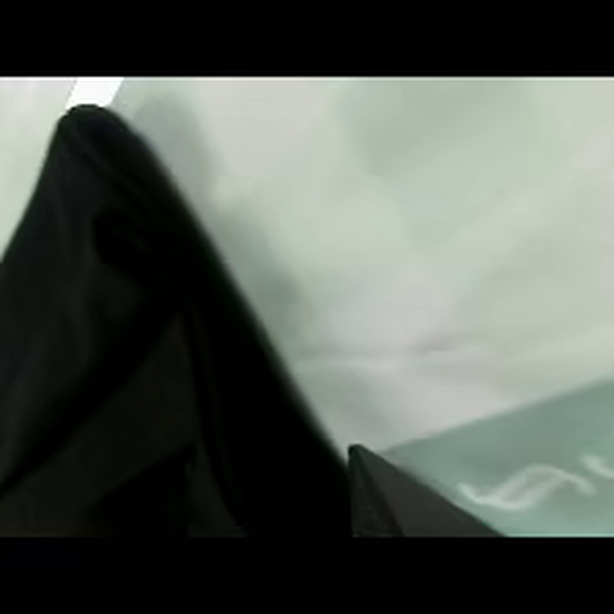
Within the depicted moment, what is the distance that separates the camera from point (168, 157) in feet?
0.68

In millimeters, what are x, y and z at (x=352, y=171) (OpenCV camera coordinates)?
(22, -44, 162)

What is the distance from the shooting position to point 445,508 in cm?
14.5

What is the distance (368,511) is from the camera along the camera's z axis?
17.4 centimetres

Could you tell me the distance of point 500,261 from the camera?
0.475 ft

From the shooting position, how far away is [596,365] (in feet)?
0.46

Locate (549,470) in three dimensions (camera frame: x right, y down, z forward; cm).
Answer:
(7.1, 3.2, 15.7)

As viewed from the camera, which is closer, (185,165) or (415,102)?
(415,102)

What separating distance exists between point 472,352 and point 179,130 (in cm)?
11.3

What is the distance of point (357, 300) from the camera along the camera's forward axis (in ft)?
0.58

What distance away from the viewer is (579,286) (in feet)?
0.44

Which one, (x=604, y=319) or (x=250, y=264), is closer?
(x=604, y=319)

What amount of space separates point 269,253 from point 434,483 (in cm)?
8.5

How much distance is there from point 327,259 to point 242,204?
1.34 inches

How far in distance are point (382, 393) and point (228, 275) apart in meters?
0.07

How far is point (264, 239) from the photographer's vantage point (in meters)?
0.19

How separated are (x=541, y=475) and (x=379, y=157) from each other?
0.09 metres

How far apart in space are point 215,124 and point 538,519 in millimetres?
142

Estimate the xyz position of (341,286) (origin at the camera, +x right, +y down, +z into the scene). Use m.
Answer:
(0.021, -0.016, 0.180)

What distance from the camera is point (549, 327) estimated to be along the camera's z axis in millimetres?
143
